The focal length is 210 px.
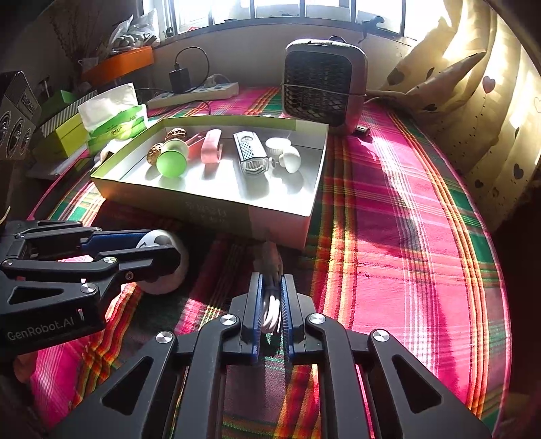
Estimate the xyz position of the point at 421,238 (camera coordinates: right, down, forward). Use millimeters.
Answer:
(133, 11, 146)

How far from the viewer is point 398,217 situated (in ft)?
0.532

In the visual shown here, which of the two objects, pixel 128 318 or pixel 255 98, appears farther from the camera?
pixel 255 98

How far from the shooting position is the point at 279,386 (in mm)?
90

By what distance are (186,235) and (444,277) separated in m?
0.214

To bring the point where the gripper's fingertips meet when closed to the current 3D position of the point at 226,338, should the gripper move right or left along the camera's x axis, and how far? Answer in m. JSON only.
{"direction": "left", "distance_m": 0.017}

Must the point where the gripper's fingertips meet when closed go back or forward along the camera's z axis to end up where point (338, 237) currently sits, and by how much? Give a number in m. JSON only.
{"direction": "forward", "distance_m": 0.023}

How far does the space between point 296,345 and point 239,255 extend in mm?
87

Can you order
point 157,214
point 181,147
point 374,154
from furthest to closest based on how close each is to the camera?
point 374,154 → point 181,147 → point 157,214

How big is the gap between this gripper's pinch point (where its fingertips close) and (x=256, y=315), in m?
0.045

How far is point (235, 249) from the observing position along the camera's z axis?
0.486ft

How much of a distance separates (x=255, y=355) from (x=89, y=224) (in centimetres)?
23.2

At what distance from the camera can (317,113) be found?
238 millimetres

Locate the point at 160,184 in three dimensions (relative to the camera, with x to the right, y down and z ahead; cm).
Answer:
(-11.8, -4.6, 20.1)

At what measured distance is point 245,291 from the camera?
0.128 m

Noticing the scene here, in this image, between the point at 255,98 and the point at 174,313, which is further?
the point at 255,98

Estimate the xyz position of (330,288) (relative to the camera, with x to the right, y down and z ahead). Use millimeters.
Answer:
(40, 40, 126)

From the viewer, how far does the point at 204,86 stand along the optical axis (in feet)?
1.366

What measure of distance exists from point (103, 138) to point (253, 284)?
1.279 ft

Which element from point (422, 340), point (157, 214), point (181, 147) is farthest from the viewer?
point (181, 147)

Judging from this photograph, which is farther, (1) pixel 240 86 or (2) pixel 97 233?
(1) pixel 240 86

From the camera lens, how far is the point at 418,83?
307 millimetres

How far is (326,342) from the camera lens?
6.4cm

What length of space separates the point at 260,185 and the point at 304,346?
0.488ft

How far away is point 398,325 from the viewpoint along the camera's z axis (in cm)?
10.5

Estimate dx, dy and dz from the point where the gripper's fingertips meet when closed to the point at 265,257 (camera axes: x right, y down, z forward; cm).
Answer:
(-0.3, -1.6, 0.6)

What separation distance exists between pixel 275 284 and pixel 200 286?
0.169 ft
